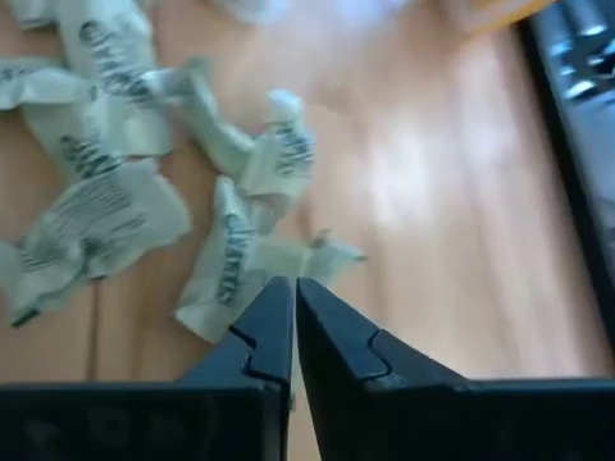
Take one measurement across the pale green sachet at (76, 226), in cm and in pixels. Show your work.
Actual size ≈ 2.6 cm
Edge pixels: (60, 197), (104, 276)
Apparent size = sqrt((104 - 60)^2 + (276 - 197)^2) = 90 px
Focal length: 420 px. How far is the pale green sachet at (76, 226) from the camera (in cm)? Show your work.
Depth = focal length * actual size / apparent size = 420 * 2.6 / 90 = 12.1 cm
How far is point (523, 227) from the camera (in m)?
0.294
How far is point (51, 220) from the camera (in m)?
0.115
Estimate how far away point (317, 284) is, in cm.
10.0
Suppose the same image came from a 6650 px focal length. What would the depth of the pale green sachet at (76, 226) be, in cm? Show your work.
Depth = focal length * actual size / apparent size = 6650 * 2.6 / 90 = 192.1 cm
